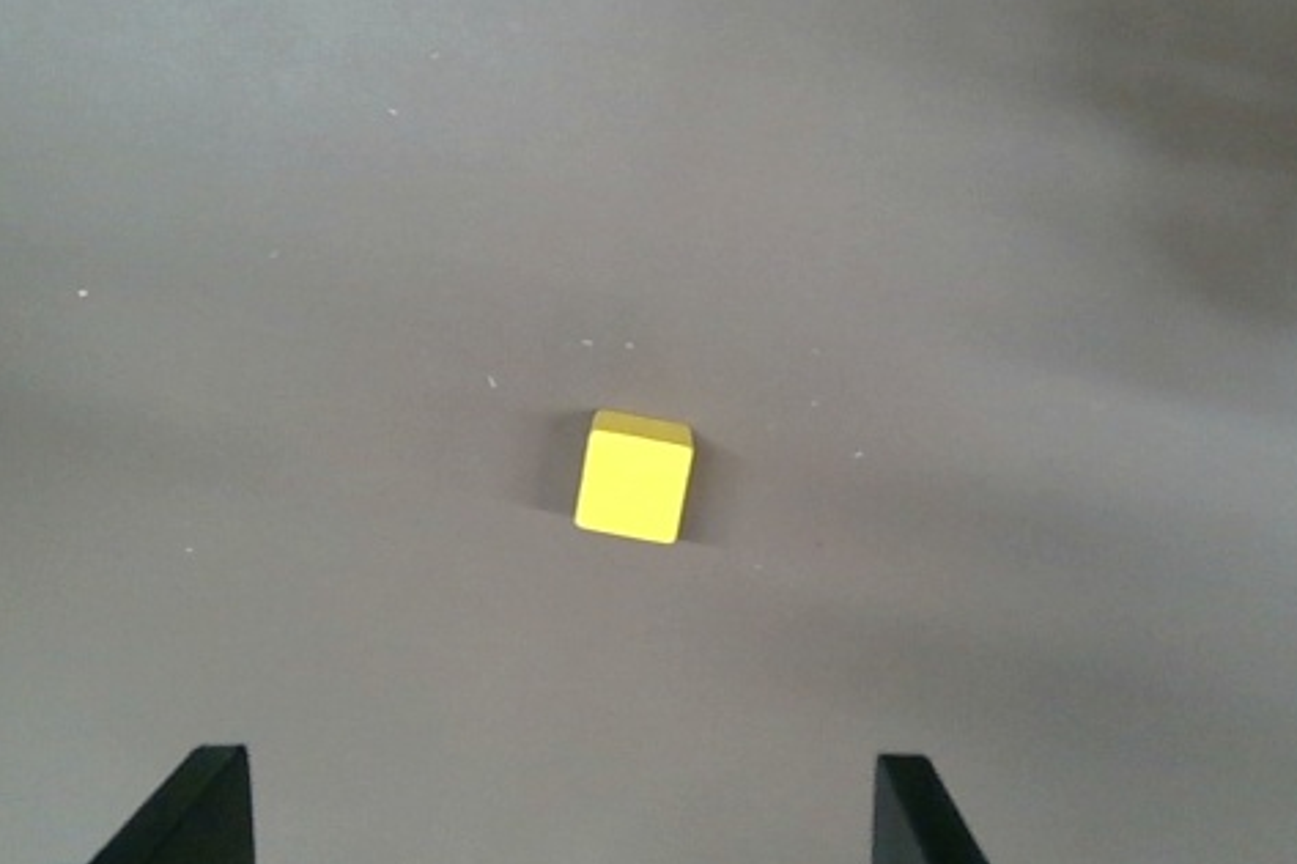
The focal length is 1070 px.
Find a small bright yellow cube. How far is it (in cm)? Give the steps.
Location: (640, 456)
Edge pixels: (625, 535), (645, 418)
Size in the image = sqrt((645 - 625)^2 + (535 - 418)^2) = 119 px
True size: about 5.7 cm
Depth = focal length * true size / size in the image = 1070 * 5.7 / 119 = 51.3 cm
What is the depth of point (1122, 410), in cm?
53.5
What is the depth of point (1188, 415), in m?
0.53
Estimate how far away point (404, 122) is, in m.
0.52
